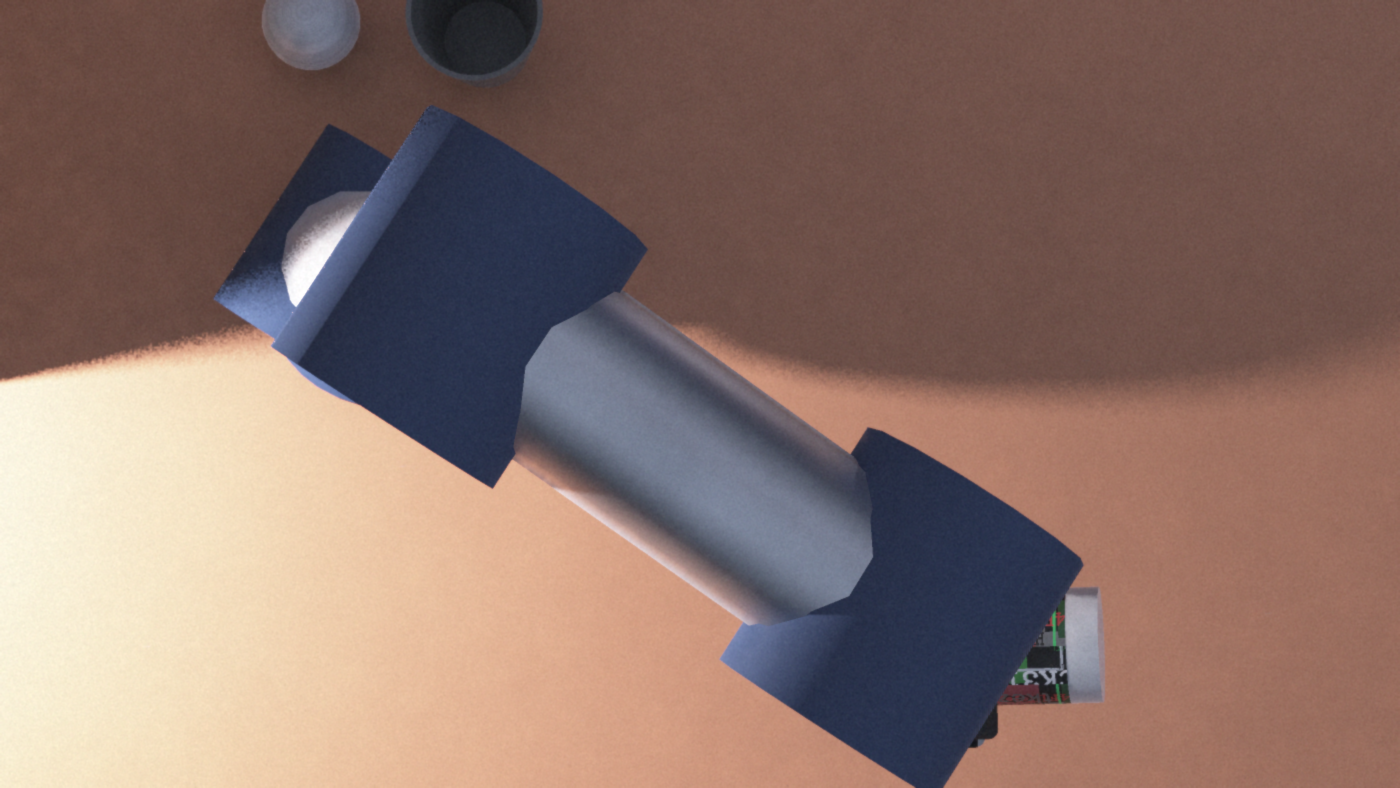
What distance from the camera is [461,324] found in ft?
3.333

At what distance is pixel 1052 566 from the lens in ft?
3.511

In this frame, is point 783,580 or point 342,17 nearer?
point 783,580

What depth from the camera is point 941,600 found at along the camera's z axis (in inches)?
41.43

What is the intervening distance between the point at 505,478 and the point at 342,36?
27.3 centimetres

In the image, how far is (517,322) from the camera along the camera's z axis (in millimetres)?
1024

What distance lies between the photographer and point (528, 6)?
62.99 inches

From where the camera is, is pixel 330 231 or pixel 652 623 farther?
pixel 652 623

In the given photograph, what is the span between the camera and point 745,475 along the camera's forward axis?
1049 mm

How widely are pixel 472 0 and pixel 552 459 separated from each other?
649 mm

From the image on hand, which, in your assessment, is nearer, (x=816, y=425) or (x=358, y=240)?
(x=358, y=240)

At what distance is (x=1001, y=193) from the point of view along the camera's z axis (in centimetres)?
164.5

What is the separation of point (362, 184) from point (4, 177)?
1.070 feet

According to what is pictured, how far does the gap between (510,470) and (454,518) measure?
4.3 cm

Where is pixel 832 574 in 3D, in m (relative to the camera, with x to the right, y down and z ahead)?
(0.050, 0.068, 1.057)

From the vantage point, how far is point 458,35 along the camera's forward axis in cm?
164.6

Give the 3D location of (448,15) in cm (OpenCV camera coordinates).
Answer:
(-14.8, -22.3, 163.8)
